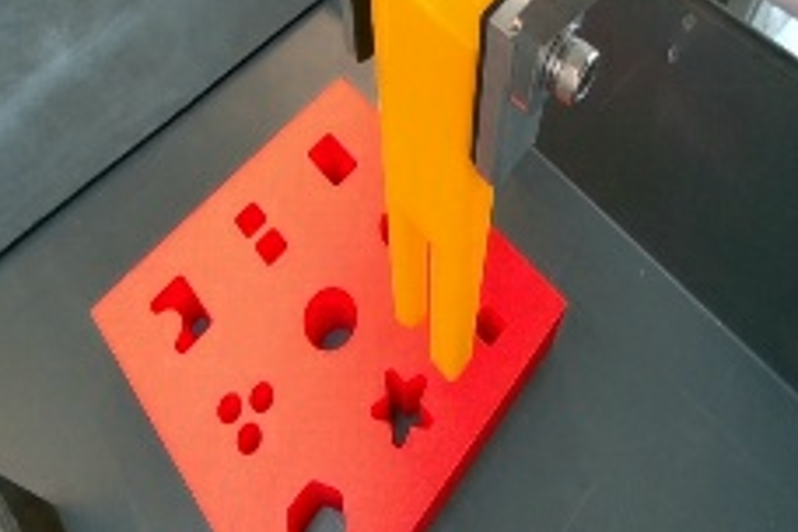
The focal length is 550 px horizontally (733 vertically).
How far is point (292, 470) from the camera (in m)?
0.32
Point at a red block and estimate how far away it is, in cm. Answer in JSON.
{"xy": [229, 334], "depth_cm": 35.9}
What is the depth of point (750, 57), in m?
0.33
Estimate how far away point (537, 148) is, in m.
0.48
